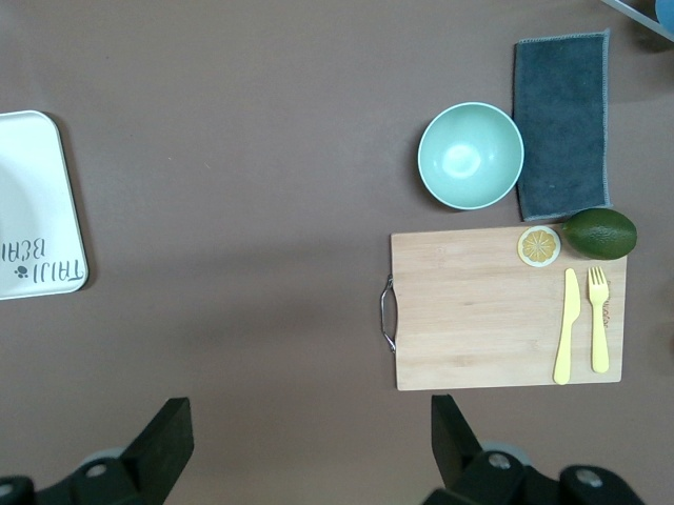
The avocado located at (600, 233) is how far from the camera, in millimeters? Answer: About 507 mm.
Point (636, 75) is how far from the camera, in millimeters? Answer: About 537 mm.
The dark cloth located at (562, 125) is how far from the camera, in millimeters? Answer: About 548 mm.
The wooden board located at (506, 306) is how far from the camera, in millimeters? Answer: About 585 mm.
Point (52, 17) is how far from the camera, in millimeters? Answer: About 555 mm.
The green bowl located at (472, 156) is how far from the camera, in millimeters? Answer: About 553 mm.
